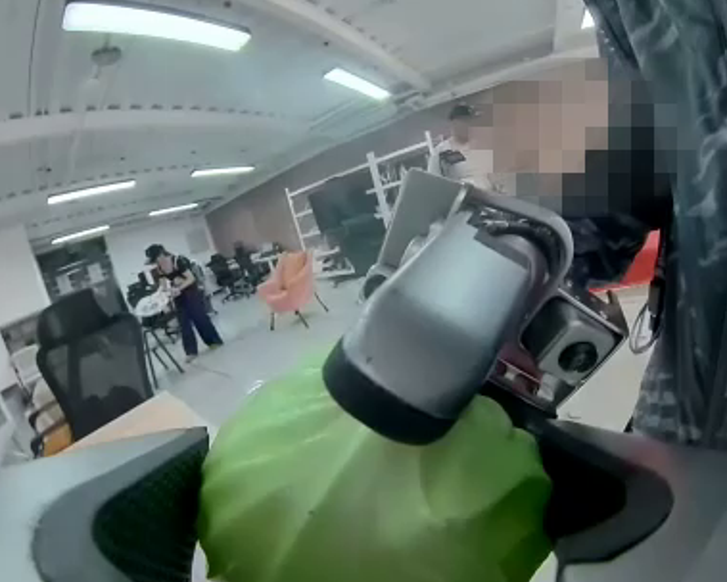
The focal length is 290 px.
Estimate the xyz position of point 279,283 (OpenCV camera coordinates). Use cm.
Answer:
(-106.0, -9.1, 355.7)

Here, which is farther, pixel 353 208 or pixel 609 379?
pixel 353 208

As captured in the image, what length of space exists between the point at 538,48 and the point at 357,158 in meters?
3.098

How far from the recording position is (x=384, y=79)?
3.202 metres

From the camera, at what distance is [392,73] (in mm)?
2925

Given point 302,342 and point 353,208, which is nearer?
point 302,342

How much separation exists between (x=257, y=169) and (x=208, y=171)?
3.529 ft

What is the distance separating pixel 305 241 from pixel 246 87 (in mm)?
2753

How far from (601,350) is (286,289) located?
3436mm

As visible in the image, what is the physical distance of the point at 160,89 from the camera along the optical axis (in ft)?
6.866

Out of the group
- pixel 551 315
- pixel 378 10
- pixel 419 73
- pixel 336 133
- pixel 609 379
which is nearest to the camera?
pixel 551 315

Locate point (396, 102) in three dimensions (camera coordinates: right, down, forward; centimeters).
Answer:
(47.9, -275.3, 373.8)

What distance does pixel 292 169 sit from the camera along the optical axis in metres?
4.931

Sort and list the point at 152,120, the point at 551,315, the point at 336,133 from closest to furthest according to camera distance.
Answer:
the point at 551,315
the point at 152,120
the point at 336,133

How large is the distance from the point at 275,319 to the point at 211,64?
3.096 metres

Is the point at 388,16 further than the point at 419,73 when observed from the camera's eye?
No

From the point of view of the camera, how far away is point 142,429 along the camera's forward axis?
0.596 m

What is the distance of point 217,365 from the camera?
286.4 cm

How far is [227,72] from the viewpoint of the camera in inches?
88.98

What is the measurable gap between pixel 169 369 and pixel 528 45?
19.834ft

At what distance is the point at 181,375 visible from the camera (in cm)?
284.7

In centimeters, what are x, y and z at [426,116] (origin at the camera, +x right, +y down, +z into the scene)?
(92.7, -254.4, 375.0)

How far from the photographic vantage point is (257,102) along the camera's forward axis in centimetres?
311.2
